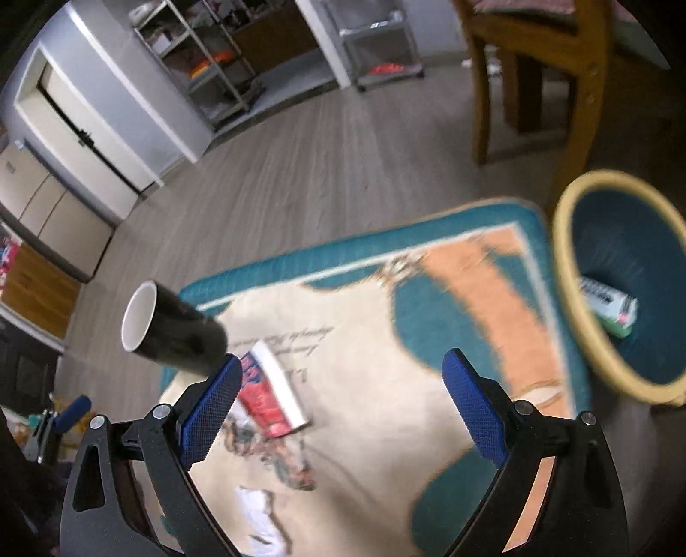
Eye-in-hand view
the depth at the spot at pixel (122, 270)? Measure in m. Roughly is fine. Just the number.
1.21
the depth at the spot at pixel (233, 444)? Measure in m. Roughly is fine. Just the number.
0.23
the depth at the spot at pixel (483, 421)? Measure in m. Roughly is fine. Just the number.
0.07
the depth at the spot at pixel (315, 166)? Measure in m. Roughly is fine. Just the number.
0.83
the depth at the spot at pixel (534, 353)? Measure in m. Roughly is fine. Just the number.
0.17
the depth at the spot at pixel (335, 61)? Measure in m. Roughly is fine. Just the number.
1.03
